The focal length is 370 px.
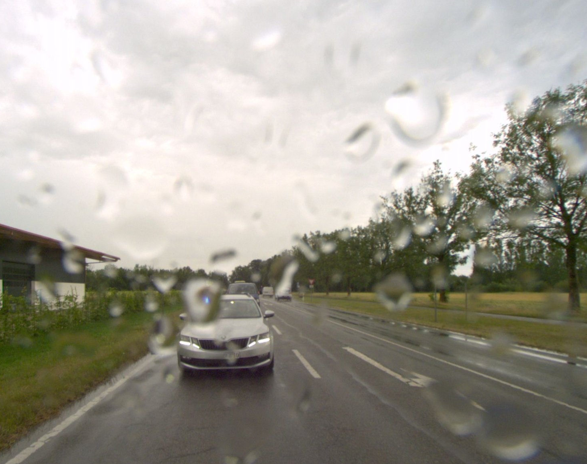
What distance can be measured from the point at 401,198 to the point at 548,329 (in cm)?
1997

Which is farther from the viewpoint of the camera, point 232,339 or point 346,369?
point 346,369

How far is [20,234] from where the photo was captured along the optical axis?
2862cm

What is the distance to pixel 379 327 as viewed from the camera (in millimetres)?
15578

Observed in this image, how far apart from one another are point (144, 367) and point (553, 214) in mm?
22425

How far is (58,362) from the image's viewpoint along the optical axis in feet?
27.5

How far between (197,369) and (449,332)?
11418 millimetres

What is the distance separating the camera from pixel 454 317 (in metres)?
22.0

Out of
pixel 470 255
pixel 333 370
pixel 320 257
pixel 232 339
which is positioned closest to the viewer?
pixel 232 339

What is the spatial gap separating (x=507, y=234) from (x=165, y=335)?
65.9 feet

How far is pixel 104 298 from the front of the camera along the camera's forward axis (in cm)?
1880

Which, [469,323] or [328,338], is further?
[469,323]

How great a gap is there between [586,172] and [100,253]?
1855 inches

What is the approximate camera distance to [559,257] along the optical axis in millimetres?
25092

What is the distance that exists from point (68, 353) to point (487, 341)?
13.0 metres

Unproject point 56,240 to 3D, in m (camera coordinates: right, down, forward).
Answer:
(-24.15, 0.73, 34.27)

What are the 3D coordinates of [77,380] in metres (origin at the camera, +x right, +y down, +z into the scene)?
(-3.73, 2.51, 5.49)

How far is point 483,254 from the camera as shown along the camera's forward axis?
24.7m

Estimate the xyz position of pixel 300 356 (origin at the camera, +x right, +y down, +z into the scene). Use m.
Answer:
(0.11, 3.01, 8.54)

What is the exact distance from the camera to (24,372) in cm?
718

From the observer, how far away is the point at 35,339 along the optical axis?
1146 centimetres

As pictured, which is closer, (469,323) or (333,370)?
(333,370)

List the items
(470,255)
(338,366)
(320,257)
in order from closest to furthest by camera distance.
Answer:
(338,366) < (470,255) < (320,257)
